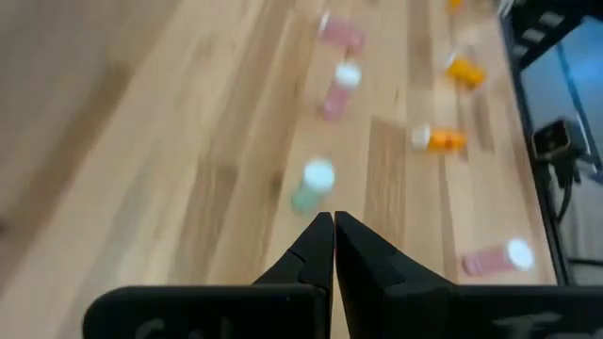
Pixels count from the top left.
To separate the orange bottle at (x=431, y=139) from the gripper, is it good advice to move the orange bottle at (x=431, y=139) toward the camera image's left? no
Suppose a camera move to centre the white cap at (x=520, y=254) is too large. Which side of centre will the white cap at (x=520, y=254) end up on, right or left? left
